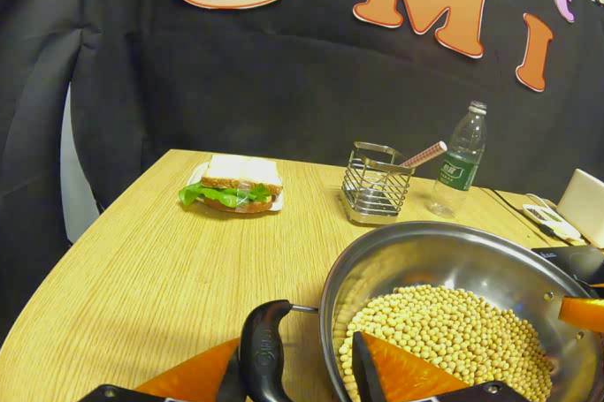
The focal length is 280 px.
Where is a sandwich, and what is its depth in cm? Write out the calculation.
Pixel: (239, 187)
Edges: (201, 179), (282, 188)
Apparent span = √((282 − 201)² + (188 − 179)²) = 81 px
Real span ≈ 10.4 cm
Distance from the camera = focal length × real span ÷ apparent span = 280 × 10.4 ÷ 81 = 36.0 cm
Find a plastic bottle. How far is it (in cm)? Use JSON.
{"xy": [467, 141], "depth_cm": 39.7}
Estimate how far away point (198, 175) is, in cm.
38.8
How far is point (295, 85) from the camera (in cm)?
59.1
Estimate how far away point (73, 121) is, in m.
0.463
